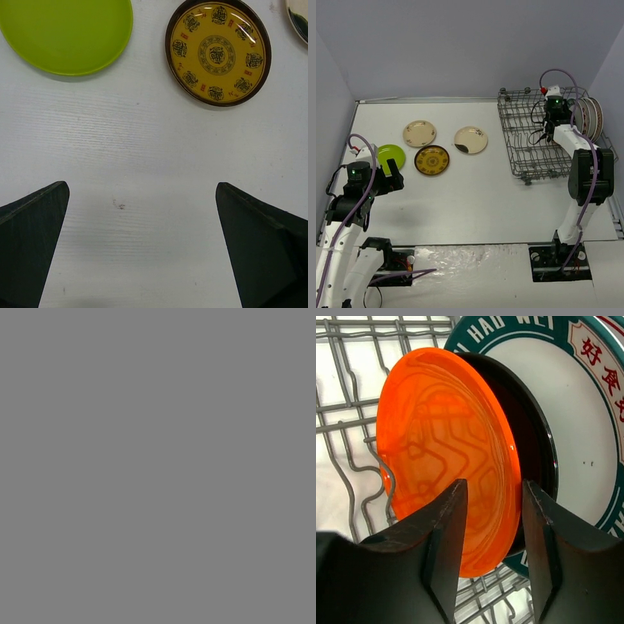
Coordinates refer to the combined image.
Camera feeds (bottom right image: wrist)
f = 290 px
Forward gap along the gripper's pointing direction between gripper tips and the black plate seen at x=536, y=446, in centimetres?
Looks like 2.5 cm.
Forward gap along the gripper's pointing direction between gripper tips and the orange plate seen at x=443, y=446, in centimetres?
Looks like 5.1 cm.
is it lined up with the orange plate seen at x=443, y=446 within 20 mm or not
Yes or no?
no
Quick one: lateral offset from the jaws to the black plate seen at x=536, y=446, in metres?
Estimate: 0.024 m right.
